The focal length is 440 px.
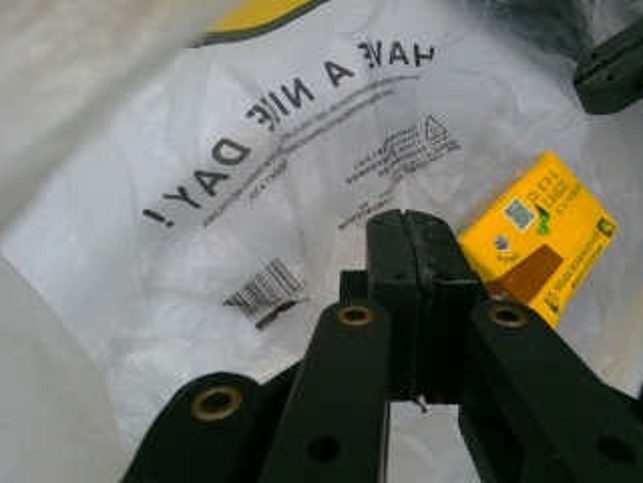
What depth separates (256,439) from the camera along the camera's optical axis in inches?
2.26

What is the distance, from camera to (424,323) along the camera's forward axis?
0.083 meters

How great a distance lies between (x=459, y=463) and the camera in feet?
0.681

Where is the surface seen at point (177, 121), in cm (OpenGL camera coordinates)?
(-7.6, 6.4, -24.0)

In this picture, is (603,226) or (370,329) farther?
(603,226)

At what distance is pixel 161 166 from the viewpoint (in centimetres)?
23.5

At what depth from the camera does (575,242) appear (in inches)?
5.55

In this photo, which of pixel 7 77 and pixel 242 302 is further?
pixel 7 77

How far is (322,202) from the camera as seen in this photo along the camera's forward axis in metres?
0.229

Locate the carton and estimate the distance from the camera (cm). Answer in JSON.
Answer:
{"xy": [537, 236], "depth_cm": 13.8}

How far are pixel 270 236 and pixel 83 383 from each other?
100 millimetres

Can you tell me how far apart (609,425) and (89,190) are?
0.232 metres

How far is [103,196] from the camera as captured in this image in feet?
0.729

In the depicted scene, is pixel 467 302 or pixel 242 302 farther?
pixel 242 302

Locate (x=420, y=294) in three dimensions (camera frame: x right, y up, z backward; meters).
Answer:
(0.019, -0.010, -0.082)

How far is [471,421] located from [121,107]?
0.785ft

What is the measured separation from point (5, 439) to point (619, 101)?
0.895 feet

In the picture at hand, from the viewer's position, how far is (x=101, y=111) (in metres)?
0.240
